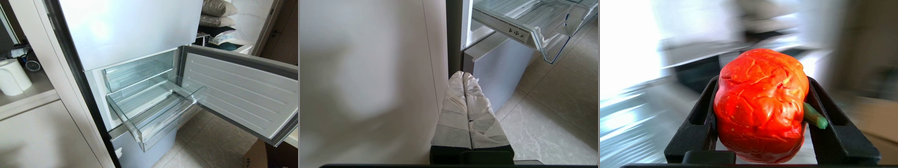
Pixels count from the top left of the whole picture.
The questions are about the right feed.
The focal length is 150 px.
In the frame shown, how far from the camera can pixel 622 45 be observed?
1.326ft

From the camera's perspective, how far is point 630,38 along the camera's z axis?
16.32 inches

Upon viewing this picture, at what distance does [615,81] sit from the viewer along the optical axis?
0.420 m

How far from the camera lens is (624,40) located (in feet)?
1.328

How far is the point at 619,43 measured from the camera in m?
0.399

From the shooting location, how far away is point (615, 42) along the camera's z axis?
39.3cm

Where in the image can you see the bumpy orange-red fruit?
[761,104]

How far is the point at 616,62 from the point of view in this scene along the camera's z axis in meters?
0.408

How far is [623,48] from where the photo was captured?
40.9 cm
